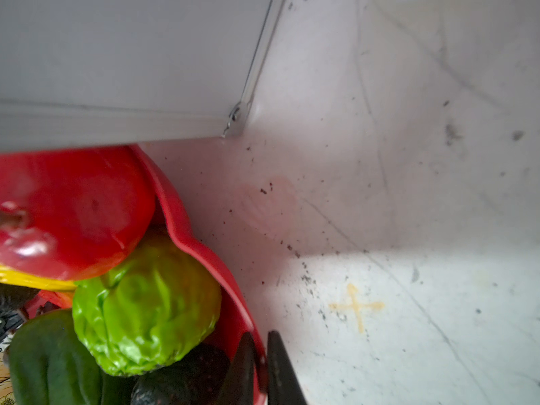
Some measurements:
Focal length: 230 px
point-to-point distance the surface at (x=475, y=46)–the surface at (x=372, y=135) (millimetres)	36
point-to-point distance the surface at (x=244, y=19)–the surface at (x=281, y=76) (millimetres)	27
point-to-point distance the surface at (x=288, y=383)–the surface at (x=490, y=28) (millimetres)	115
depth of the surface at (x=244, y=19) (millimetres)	77
